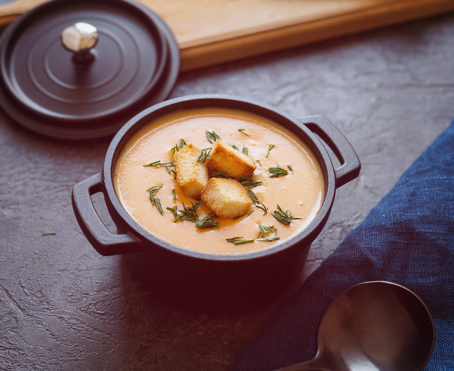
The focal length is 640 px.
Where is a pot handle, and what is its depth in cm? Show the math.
Pixel: (96, 223)
Edge pixels: (76, 184), (119, 253)
Apparent size = sqrt((119 - 76)^2 + (253 - 184)^2) = 81 px
Actual size: about 3.5 cm
Depth = focal length * actual size / apparent size = 640 * 3.5 / 81 = 27.7 cm
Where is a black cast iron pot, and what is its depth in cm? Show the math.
Pixel: (199, 266)
Edge pixels: (99, 252), (358, 173)
Apparent size = sqrt((358 - 99)^2 + (252 - 173)^2) = 271 px
Actual size: about 12.1 cm
Depth = focal length * actual size / apparent size = 640 * 12.1 / 271 = 28.6 cm
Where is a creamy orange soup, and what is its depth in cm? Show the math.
Pixel: (257, 144)
Edge pixels: (115, 173), (322, 184)
Apparent size = sqrt((322 - 115)^2 + (184 - 173)^2) = 207 px
Actual size: about 9.8 cm
Depth = focal length * actual size / apparent size = 640 * 9.8 / 207 = 30.3 cm
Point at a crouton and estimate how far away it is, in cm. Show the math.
Pixel: (190, 171)
Edge pixels: (185, 146), (196, 199)
Apparent size = sqrt((196 - 185)^2 + (199 - 146)^2) = 54 px
Actual size: about 2.5 cm
Depth = focal length * actual size / apparent size = 640 * 2.5 / 54 = 29.6 cm
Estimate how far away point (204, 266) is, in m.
0.267
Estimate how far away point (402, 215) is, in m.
0.328
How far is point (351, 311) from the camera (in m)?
0.295
